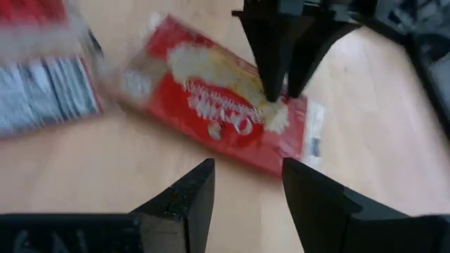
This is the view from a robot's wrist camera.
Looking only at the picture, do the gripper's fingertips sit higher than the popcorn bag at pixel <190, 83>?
Nope.
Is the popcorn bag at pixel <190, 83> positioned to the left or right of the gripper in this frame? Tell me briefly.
left
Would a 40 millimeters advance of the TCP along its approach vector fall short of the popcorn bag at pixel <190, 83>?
Yep.
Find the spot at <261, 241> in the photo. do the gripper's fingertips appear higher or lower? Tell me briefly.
The gripper's fingertips are higher in the photo.
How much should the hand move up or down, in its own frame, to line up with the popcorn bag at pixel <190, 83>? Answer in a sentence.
Shift 27 millimeters up to line up.
